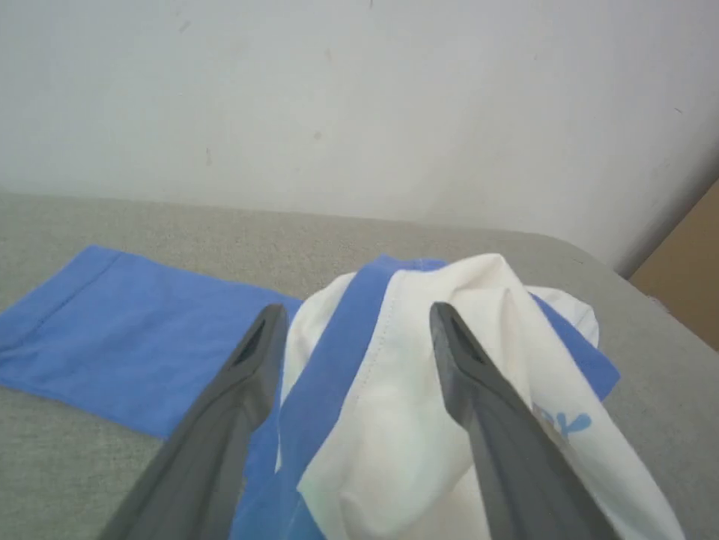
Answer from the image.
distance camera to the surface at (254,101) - 41.8 cm.
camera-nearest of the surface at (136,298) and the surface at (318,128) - The surface at (136,298).
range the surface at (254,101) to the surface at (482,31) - 29.2 cm.
